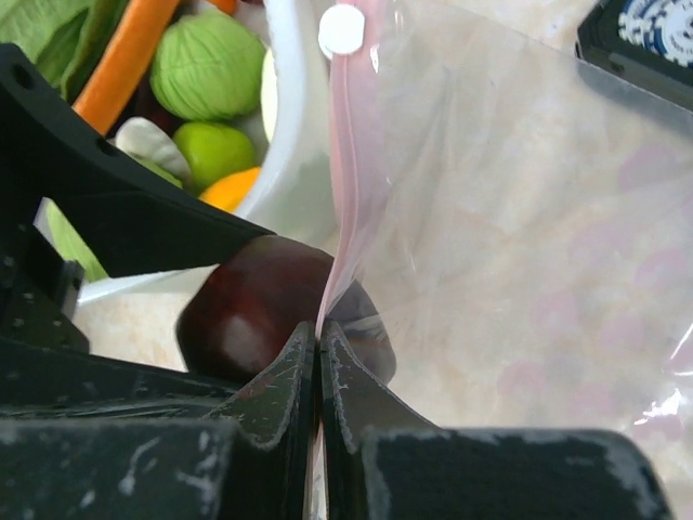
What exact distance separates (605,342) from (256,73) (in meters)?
0.329

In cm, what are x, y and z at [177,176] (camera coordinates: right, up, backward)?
(-13.4, 6.6, -36.5)

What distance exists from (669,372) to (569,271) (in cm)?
8.3

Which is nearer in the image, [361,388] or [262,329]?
[361,388]

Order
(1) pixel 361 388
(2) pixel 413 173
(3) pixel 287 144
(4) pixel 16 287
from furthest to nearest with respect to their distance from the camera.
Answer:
1. (2) pixel 413 173
2. (3) pixel 287 144
3. (4) pixel 16 287
4. (1) pixel 361 388

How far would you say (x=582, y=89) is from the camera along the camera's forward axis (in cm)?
33.3

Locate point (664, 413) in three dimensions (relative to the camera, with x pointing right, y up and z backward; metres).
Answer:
(0.194, -0.093, -0.288)

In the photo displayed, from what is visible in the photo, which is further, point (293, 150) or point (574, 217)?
point (574, 217)

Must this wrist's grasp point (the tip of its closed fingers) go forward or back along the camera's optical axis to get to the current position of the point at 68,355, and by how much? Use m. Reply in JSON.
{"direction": "back", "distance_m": 0.030}

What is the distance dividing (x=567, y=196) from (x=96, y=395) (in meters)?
0.311

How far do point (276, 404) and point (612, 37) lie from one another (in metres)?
0.309

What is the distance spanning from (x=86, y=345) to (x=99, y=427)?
173 millimetres

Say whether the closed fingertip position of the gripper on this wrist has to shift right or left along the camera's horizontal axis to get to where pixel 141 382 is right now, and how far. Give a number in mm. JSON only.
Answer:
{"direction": "left", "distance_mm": 49}

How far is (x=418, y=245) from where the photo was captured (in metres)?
0.362

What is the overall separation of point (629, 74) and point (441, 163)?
0.131 meters

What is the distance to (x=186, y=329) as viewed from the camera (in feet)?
0.562

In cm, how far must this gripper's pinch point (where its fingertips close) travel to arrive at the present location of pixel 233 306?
3.4

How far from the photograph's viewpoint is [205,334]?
0.165 meters

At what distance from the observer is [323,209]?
0.943ft

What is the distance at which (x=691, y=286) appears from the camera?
292mm

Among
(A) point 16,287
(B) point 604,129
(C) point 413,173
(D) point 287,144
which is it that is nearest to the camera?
(A) point 16,287

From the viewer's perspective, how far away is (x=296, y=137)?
0.793 feet

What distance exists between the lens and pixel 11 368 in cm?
10.7

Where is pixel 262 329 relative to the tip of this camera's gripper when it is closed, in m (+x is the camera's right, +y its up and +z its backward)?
(-0.020, -0.002, -0.009)

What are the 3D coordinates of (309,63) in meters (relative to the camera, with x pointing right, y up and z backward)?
(-0.020, 0.105, -0.249)

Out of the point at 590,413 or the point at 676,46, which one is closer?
the point at 676,46

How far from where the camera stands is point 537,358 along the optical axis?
0.320 meters
